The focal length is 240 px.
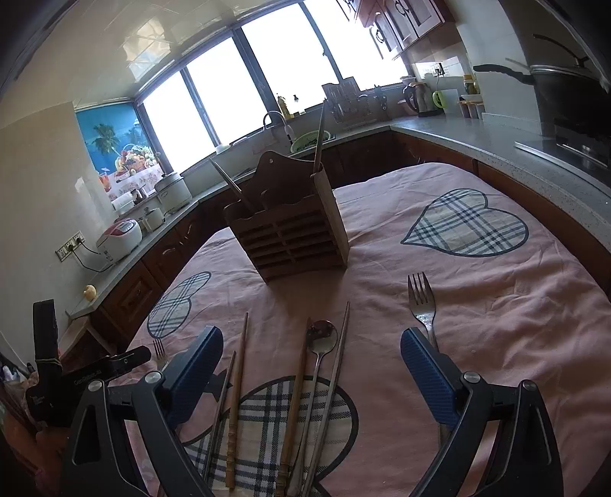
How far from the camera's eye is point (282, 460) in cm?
14.3

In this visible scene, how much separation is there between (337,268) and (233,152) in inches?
78.16

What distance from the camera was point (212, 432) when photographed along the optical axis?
0.182 meters

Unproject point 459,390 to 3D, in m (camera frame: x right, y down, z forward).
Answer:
(0.052, 0.044, 0.060)

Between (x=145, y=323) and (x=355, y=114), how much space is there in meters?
1.773

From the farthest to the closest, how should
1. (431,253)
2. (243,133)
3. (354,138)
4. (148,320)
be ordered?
(243,133) > (354,138) > (148,320) > (431,253)

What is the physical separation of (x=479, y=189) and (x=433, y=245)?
193 mm

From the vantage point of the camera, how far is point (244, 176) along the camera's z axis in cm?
148.5

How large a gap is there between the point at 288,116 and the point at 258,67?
0.650 meters

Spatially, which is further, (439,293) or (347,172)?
(347,172)

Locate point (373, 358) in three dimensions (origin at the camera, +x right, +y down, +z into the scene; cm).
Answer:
(6.0, 8.9, 20.0)

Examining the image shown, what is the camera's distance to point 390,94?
138.3 centimetres

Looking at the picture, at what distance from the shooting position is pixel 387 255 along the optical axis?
31.7cm

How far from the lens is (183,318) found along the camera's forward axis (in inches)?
14.98

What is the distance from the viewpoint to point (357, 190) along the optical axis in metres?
0.568

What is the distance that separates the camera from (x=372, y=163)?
4.366ft

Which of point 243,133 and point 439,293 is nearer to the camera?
point 439,293

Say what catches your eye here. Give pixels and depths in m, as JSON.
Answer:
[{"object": "spoon", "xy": [319, 356], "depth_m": 0.226}, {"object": "wooden utensil holder", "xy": [290, 233], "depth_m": 0.318}]
